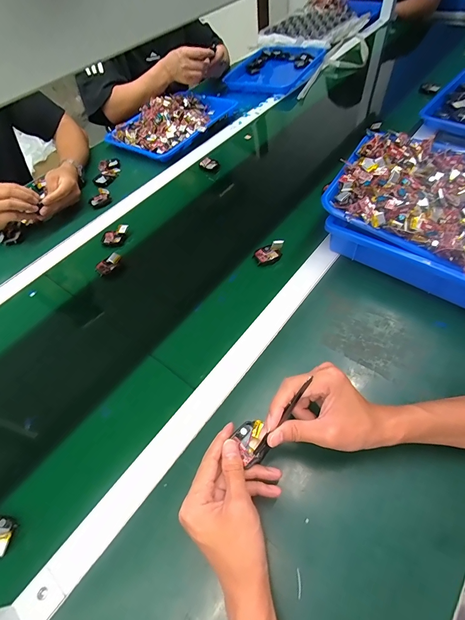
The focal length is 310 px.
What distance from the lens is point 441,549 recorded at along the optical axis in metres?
0.319

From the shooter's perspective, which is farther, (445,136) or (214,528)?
(445,136)

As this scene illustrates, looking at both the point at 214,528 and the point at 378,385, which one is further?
the point at 378,385

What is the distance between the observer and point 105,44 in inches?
35.53

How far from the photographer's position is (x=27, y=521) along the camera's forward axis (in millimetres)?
366

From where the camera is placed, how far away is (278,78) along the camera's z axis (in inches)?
46.25

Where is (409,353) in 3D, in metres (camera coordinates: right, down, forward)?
(0.247, 0.061, 0.434)

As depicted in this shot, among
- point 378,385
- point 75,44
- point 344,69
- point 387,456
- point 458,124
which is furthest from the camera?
point 344,69

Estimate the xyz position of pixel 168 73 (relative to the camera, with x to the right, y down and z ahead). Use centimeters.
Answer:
(-18.1, -66.6, 87.2)

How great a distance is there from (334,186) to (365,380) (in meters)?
0.308

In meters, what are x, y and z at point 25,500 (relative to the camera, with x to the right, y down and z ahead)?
(-0.253, 0.233, 0.379)

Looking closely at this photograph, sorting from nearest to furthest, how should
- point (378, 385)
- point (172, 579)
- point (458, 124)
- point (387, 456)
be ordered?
point (172, 579) < point (387, 456) < point (378, 385) < point (458, 124)

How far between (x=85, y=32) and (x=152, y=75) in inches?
8.78

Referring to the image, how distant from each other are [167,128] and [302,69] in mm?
593

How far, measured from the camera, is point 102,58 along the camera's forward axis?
0.902m

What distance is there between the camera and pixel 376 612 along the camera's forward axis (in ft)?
0.950

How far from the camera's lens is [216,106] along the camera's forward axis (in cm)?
90.4

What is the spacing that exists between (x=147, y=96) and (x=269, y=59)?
1.718ft

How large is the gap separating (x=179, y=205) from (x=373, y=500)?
66.9 cm

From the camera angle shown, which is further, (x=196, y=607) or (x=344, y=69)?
(x=344, y=69)

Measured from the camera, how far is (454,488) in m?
0.342

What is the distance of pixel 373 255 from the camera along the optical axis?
0.490m

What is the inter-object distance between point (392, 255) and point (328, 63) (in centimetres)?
90.2
